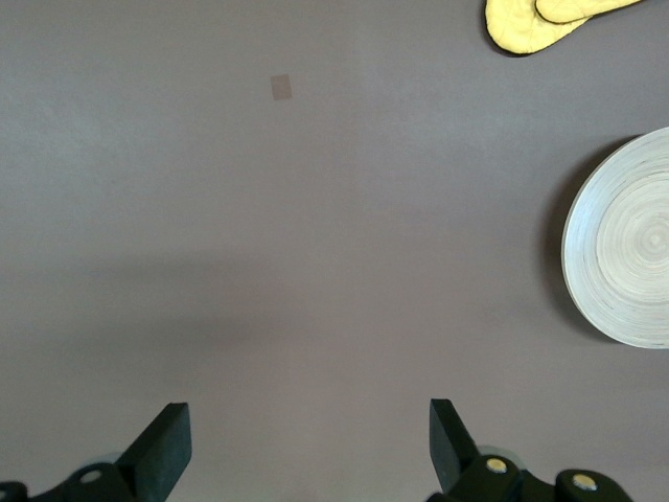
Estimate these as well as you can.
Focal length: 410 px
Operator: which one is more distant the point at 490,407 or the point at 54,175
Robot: The point at 490,407
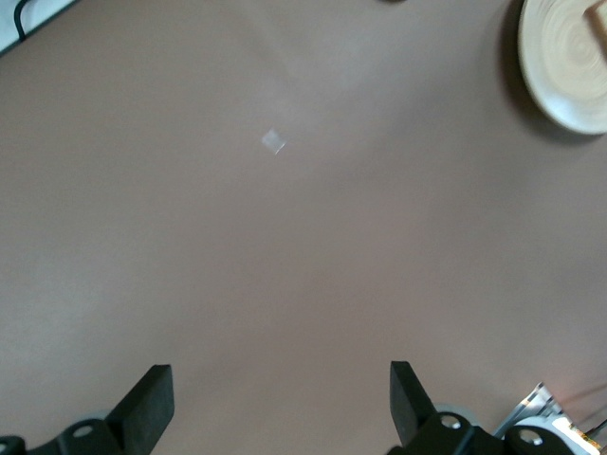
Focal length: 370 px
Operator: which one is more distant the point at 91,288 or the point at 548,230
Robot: The point at 548,230
